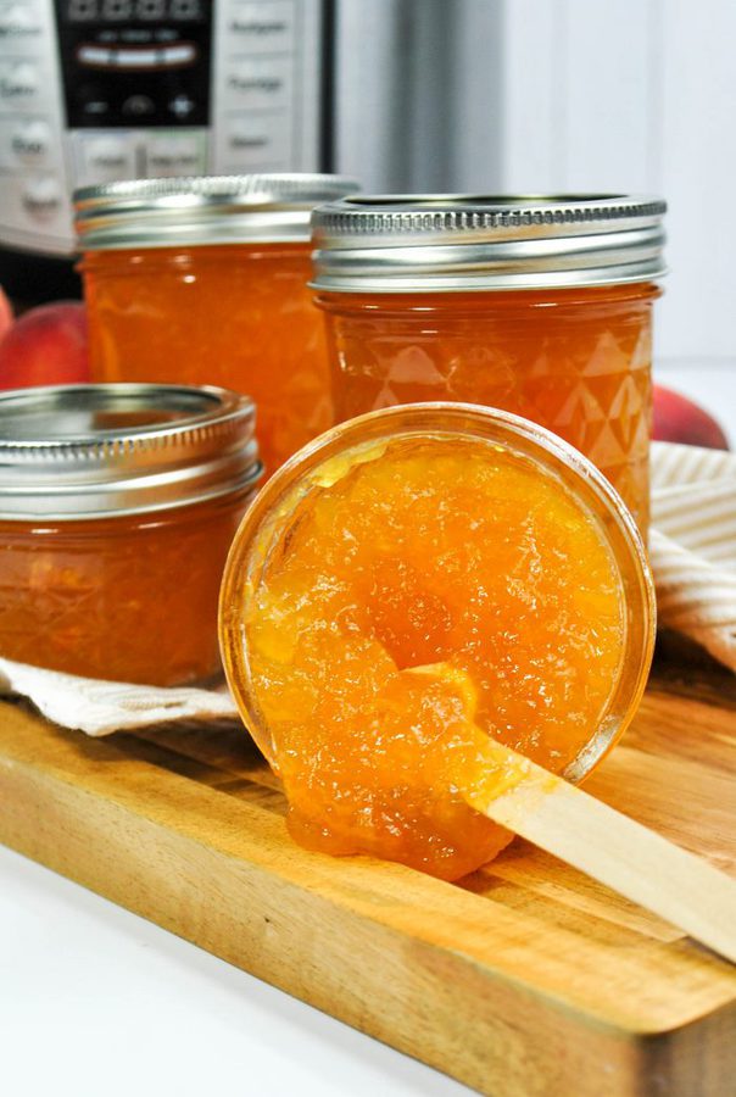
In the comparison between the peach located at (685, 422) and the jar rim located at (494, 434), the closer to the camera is the jar rim.
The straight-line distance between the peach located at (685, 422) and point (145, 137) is 6.6 in.
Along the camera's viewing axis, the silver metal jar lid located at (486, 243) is 17.0 in out.
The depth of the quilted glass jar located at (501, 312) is 17.2 in.
